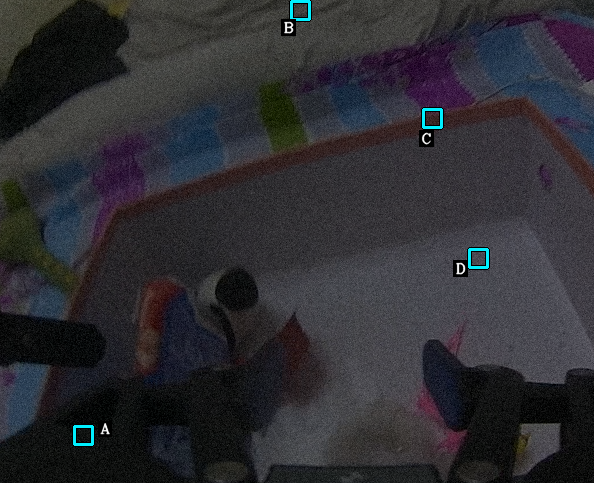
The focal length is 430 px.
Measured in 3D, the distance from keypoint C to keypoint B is 573 millimeters.
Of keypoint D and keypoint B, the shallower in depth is keypoint D.
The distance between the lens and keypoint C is 284 millimeters.
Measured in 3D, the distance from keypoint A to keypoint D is 315 millimeters.
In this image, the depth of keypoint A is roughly 67 millimeters.
